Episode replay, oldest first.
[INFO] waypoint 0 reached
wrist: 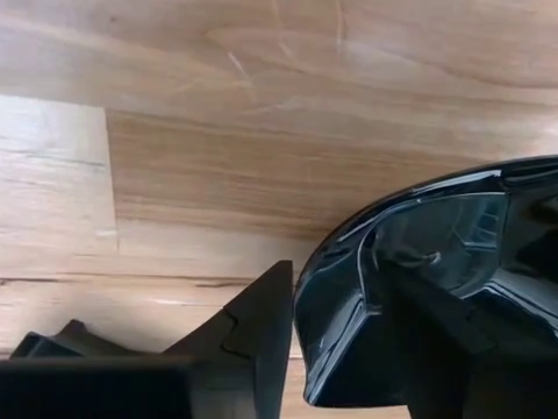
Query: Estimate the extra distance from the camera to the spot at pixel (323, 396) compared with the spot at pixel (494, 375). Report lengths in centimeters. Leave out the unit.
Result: 7.8
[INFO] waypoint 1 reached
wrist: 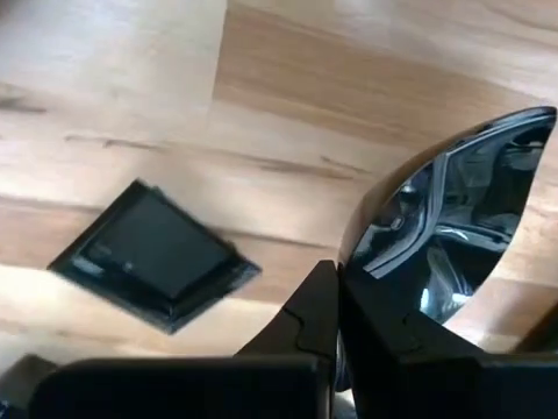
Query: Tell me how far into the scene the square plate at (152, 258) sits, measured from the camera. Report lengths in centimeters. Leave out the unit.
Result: 17.2
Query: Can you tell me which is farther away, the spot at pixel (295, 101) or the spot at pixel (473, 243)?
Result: spot at pixel (295, 101)
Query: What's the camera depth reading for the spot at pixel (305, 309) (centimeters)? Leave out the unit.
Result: 7.4
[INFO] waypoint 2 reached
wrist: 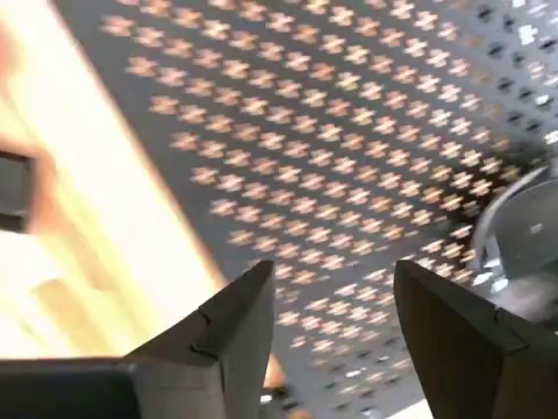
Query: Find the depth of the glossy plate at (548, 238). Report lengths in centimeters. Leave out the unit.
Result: 34.7
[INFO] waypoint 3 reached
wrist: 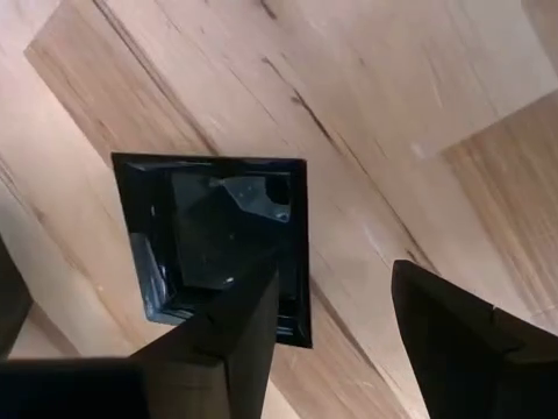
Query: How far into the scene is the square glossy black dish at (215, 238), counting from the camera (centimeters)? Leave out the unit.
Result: 13.3
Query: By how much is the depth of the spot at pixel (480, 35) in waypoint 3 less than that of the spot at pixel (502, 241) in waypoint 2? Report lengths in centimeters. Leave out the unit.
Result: 25.7
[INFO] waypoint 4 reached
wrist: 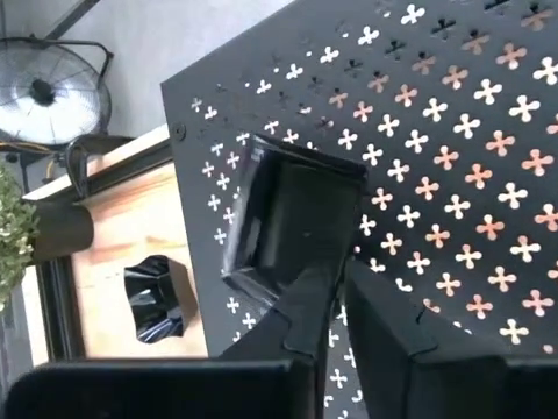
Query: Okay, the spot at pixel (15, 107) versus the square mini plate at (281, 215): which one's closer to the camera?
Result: square mini plate at (281, 215)
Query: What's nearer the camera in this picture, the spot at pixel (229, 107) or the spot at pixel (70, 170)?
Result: spot at pixel (229, 107)
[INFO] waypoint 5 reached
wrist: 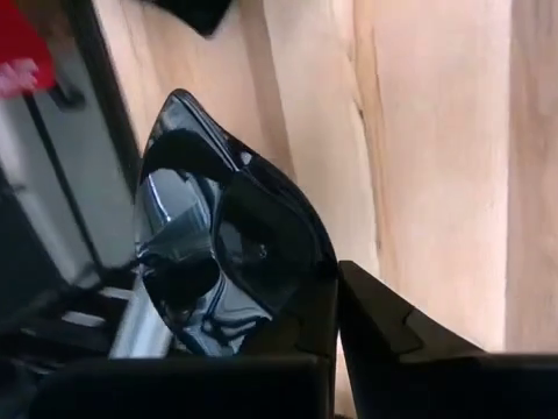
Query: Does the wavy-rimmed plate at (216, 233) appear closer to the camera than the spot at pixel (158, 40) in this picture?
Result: yep
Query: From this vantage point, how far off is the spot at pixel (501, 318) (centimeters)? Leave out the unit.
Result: 15.1
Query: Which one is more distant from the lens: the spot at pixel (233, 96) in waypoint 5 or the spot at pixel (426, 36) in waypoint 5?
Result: spot at pixel (233, 96) in waypoint 5
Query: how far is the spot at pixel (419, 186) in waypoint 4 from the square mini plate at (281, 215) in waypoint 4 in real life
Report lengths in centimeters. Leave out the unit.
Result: 4.7
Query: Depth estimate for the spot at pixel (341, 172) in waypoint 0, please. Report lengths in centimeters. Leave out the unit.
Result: 10.1
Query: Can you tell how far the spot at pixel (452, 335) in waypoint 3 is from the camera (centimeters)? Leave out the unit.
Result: 6.9
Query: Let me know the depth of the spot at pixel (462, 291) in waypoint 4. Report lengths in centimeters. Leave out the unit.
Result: 11.5
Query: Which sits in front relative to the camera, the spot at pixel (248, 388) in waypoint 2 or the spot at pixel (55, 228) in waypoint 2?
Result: spot at pixel (248, 388) in waypoint 2
